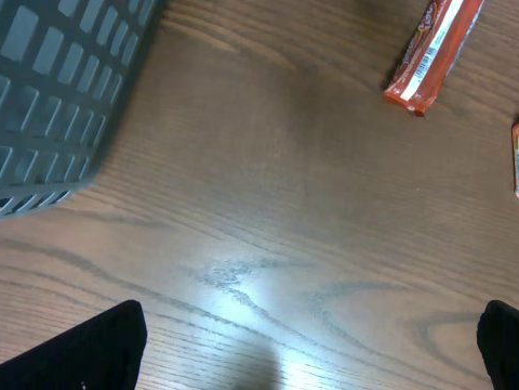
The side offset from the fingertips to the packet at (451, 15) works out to 13.1cm right.
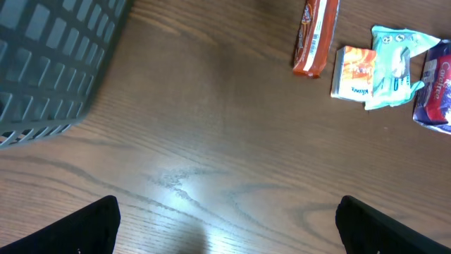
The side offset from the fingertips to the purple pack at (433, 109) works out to 29.5cm right.
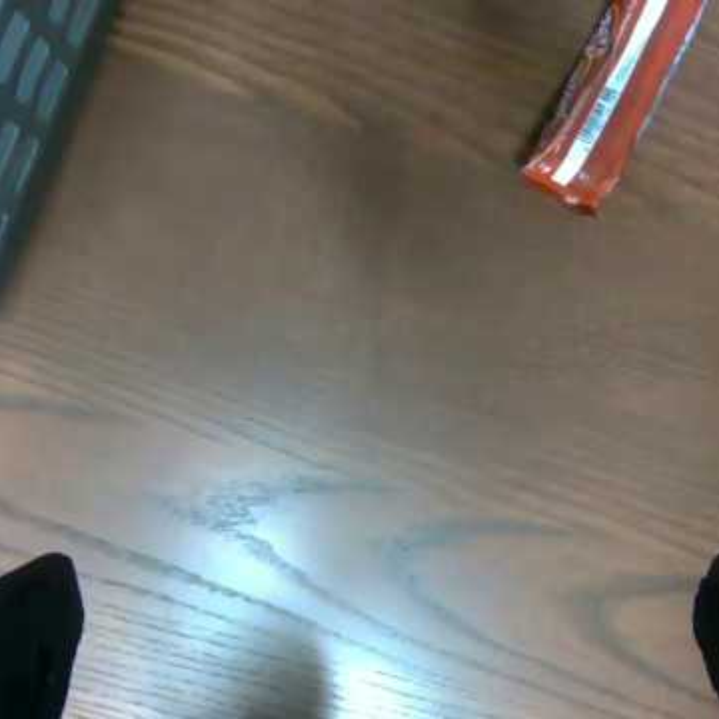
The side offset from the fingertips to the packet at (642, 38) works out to 12.9cm right.
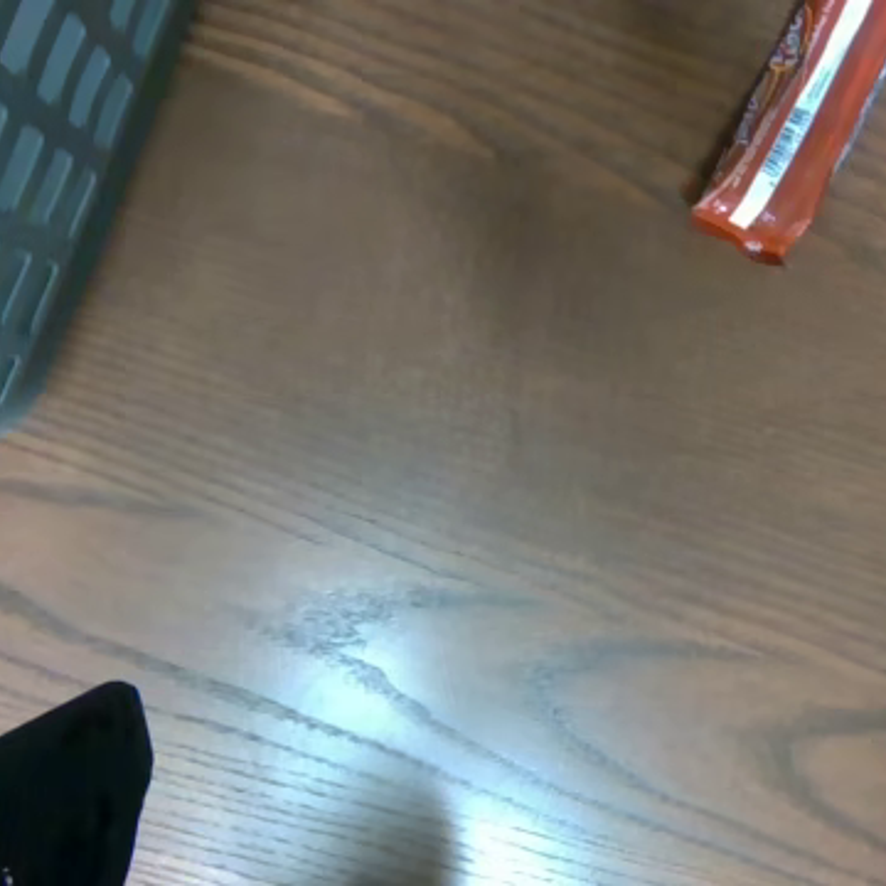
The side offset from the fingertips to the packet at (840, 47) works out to 12.9cm right.
